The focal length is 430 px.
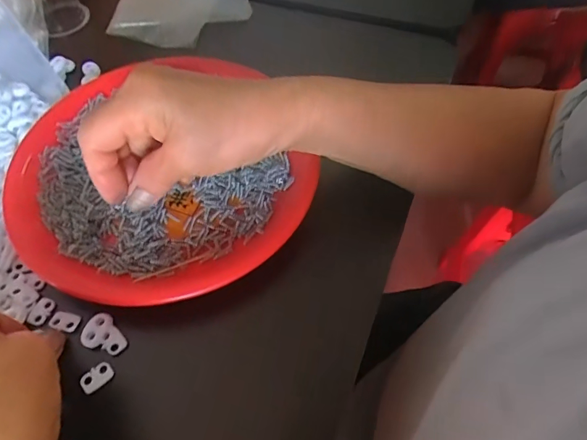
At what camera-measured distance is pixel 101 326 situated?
0.277 meters

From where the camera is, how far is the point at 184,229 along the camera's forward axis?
1.034 ft

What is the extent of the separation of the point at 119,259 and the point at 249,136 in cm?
13.2

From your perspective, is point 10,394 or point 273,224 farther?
point 273,224

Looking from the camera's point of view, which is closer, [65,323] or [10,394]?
[10,394]

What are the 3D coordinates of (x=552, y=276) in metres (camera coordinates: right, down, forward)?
(0.135, 0.029, 0.221)

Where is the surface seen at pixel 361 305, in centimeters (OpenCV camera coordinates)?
(5.6, 7.0, 35.0)

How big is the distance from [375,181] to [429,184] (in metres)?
0.040

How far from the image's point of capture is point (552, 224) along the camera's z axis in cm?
26.4

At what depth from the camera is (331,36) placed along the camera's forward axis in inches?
19.91

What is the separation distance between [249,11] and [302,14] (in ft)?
0.229

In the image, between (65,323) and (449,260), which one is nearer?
(65,323)

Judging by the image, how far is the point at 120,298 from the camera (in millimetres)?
267

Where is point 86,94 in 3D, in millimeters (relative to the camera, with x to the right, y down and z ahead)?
(-180, -109, 371)

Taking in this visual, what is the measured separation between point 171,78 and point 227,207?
11.8cm

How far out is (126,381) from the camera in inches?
12.24

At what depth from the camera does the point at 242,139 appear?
0.245 metres

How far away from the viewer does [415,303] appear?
1.668ft

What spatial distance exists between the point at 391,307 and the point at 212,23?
0.382 m

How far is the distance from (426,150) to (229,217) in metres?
0.151

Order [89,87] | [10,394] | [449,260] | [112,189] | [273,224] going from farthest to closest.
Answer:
[449,260]
[89,87]
[273,224]
[112,189]
[10,394]

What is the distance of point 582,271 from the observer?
20.4 cm

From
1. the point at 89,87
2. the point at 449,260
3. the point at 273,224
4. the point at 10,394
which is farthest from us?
the point at 449,260
